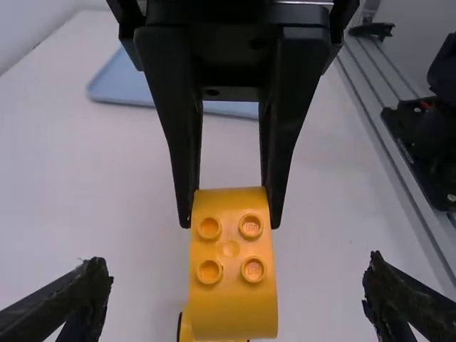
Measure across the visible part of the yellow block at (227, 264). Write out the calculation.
True size ≈ 3.1 cm
Edge pixels: (189, 266), (273, 262)
Size in pixels = √((273 − 189)² + (266 − 262)²) = 84 px
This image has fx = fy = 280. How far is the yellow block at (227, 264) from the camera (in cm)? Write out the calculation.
Depth = focal length × true size / size in pixels = 280 × 3.1 / 84 = 10.3 cm
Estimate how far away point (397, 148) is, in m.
0.415
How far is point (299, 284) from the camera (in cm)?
29.1
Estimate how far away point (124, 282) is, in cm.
27.7
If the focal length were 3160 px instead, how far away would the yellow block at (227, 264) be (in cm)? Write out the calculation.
Depth = focal length × true size / size in pixels = 3160 × 3.1 / 84 = 116.6 cm
